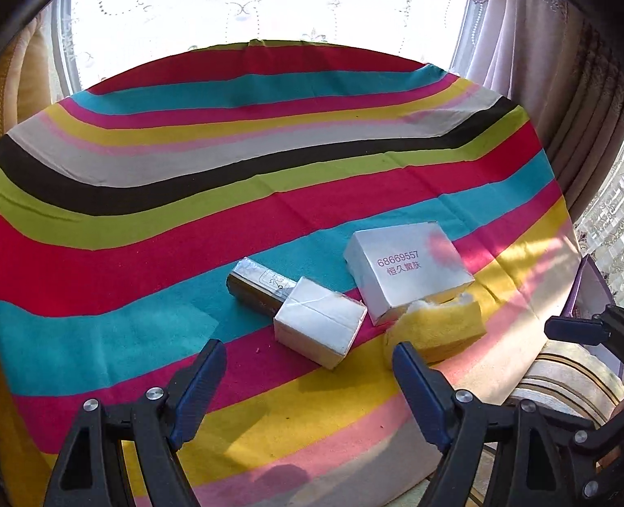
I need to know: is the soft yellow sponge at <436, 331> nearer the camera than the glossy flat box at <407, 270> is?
yes
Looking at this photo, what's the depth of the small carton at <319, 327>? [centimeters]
13.2 cm
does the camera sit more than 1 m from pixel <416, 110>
no
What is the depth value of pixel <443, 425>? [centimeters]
5.7 cm
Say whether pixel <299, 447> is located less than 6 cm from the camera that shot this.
no
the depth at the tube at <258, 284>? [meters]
0.157 m
